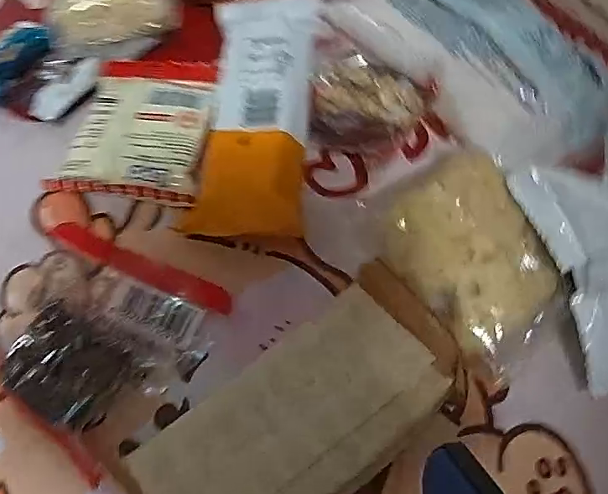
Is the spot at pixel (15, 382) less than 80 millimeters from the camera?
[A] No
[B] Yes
[A] No

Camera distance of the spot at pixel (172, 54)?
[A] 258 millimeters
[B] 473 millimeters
[A] 258 millimeters

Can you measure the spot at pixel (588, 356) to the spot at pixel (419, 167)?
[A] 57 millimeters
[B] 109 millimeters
[B] 109 millimeters

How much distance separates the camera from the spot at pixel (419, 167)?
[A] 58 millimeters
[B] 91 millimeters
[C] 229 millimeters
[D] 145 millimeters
[C] 229 millimeters

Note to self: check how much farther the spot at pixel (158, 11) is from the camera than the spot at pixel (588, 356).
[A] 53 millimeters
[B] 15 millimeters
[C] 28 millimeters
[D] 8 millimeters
[A] 53 millimeters

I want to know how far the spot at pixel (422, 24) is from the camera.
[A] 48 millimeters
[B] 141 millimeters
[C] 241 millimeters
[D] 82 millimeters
[C] 241 millimeters

